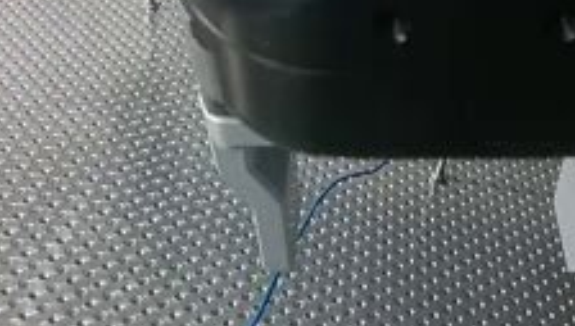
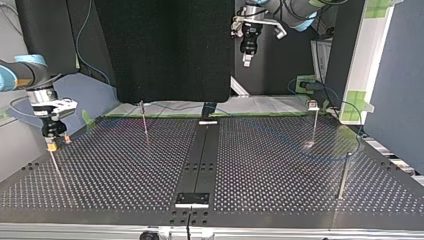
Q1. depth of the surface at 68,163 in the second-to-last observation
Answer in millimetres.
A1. 712 mm

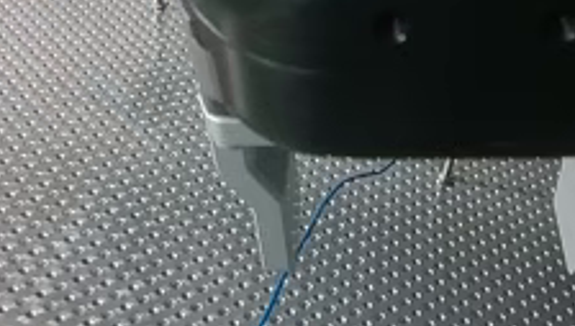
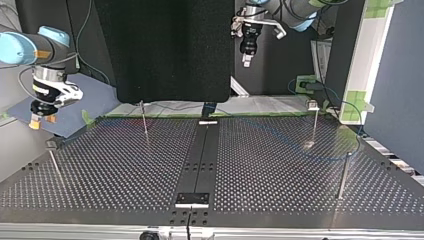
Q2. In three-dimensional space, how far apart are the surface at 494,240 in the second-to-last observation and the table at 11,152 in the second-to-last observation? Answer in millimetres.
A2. 432 mm

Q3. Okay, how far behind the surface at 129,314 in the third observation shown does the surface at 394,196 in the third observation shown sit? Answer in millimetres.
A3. 149 mm

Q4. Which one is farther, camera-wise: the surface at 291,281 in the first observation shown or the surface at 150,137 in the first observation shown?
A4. The surface at 150,137 in the first observation shown

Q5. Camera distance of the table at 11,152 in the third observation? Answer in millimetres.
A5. 711 mm

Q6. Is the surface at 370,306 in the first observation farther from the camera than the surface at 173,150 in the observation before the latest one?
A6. Nope

